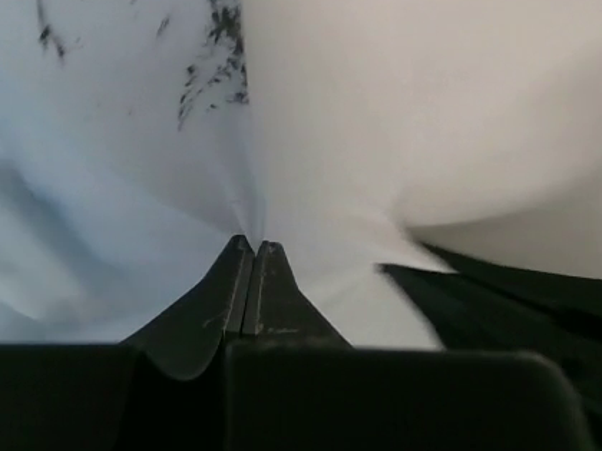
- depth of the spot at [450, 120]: 29.2 cm
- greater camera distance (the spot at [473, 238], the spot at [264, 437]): the spot at [473, 238]
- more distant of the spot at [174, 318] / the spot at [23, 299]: the spot at [23, 299]
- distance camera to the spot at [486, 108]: 29.3 cm
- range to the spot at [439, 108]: 28.9 cm
